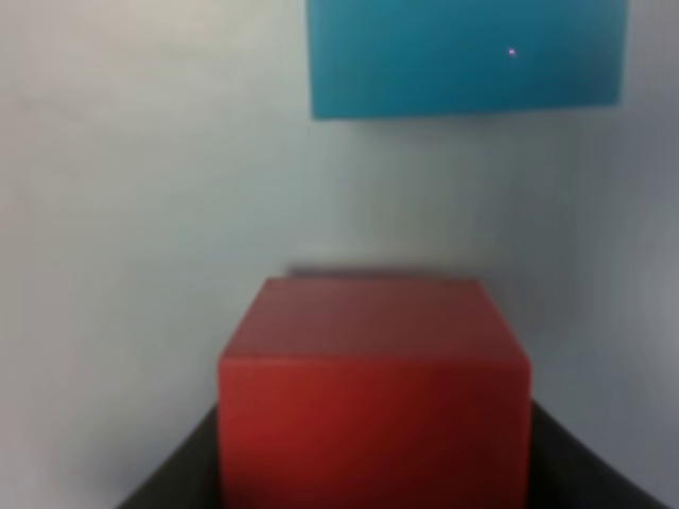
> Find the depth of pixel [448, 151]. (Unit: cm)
About 11.0 centimetres.
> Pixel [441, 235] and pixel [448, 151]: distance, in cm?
About 1.5 centimetres.
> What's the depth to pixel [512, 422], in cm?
About 8.6 centimetres.
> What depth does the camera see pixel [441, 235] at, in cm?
About 11.4 centimetres.
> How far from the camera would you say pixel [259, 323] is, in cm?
About 9.7 centimetres.
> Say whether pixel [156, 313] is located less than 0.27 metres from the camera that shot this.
Yes.
